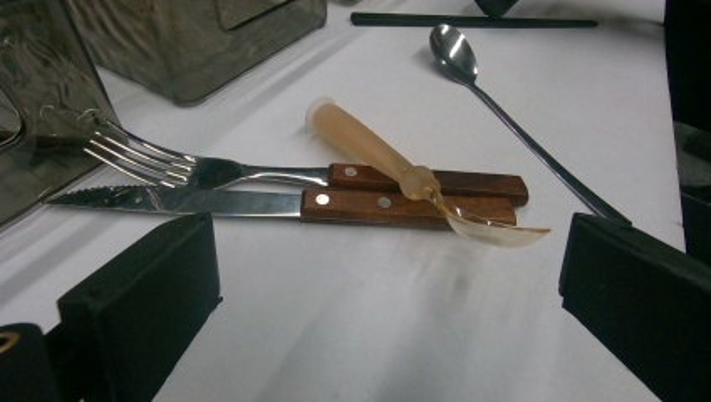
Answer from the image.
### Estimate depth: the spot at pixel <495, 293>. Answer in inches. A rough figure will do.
Estimated at 6 inches.

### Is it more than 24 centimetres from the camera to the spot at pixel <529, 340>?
No.

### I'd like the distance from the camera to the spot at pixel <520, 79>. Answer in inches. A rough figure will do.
Approximately 11 inches.

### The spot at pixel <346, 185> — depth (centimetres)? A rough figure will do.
It's roughly 17 centimetres from the lens.

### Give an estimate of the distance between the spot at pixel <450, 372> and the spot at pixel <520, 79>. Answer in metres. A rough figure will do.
That's roughly 0.22 metres.

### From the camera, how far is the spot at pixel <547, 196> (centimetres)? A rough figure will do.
Somewhere near 19 centimetres.

